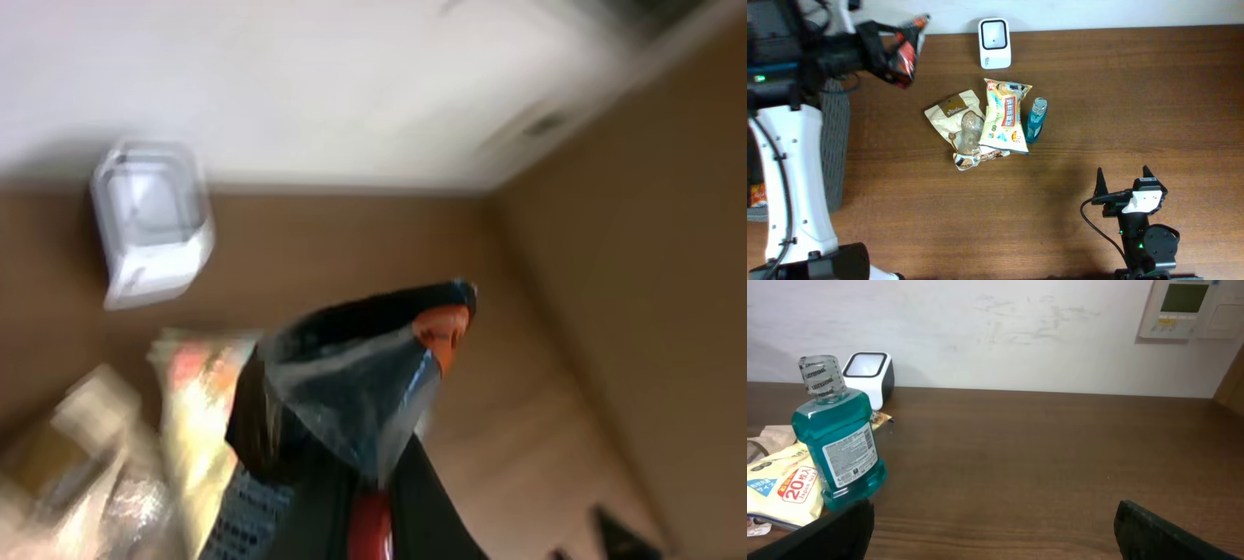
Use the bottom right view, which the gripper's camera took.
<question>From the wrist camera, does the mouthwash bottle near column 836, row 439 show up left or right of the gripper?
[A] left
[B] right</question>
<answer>A</answer>
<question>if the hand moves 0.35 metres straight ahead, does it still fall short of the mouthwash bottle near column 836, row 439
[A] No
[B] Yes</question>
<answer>A</answer>
